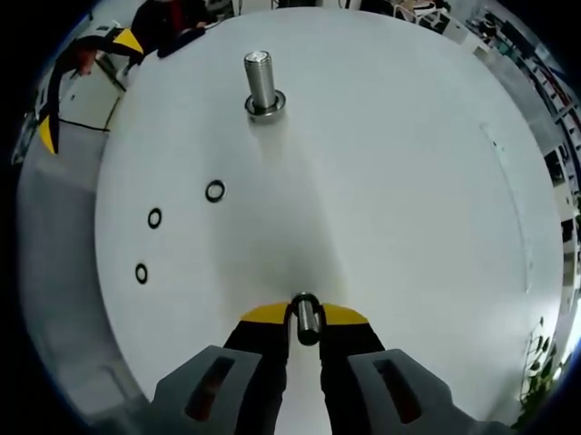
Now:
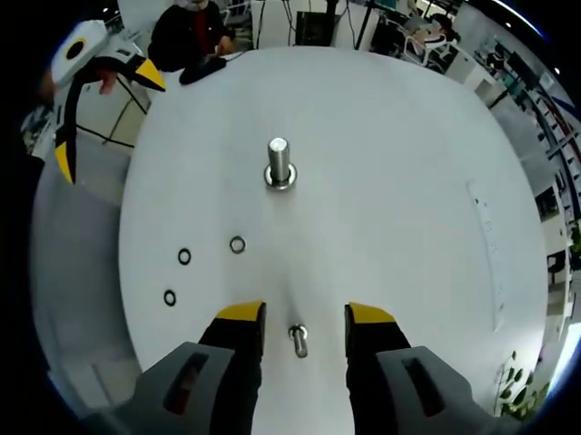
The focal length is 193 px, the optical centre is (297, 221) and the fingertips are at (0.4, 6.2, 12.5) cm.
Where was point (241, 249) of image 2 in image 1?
[219, 196]
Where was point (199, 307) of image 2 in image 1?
[175, 282]
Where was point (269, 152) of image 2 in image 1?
[246, 67]
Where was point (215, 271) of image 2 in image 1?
[190, 230]
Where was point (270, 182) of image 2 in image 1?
[252, 111]
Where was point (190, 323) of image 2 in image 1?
[166, 302]
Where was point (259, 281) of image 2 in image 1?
[244, 236]
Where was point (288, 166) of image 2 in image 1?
[273, 90]
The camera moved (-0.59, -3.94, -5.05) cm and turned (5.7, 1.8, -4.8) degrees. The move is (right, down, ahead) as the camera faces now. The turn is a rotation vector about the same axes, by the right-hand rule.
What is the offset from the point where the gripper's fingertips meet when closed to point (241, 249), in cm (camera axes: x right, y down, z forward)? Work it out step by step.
In image 1: (219, 196)
Lens distortion: small
With the camera's turn undone = (219, 196) rotated by (-5.7, -1.8, 4.8) degrees = (214, 208)
Disparity in y = 208 - 249 = -41 px
Pixels from centre = 208 - 221 = -13 px
Depth = (focal length * move down - pixels from centre * move ahead) / disparity = (193 * (-3.94) - (-13) * (-5.05)) / (-41) = (-760.42 - 65.65) / (-41) = -826.07 / (-41) = 20.1 cm
Right of the camera: about -6.1 cm
Down from the camera: about 3.1 cm
From the fingertips = (right, down, depth) - fingertips = (-6.1, 3.1, 20.1) - (0.4, 6.2, 12.5) = (-6.5, -3.1, 7.6) cm
If I closed now, would that point be between the fingertips? no
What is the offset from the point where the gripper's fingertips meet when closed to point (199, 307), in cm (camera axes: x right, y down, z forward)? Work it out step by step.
In image 1: (175, 282)
Lens distortion: too large to triangulate
Depth: about 17.2 cm
Right of the camera: about -10.4 cm
Down from the camera: about 9.2 cm
From the fingertips = (right, down, depth) - fingertips = (-10.4, 9.2, 17.2) - (0.4, 6.2, 12.5) = (-10.8, 3.0, 4.7) cm
If I closed now, would that point be between the fingertips? no
